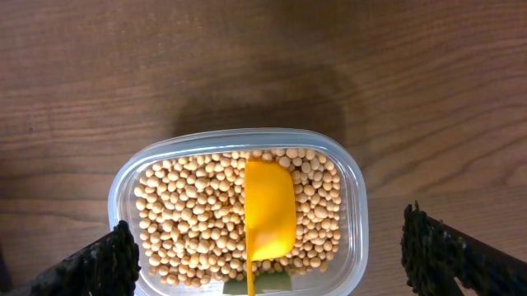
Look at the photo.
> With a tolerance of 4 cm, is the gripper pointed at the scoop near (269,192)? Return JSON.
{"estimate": true}
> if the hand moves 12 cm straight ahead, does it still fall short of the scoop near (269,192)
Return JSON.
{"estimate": false}
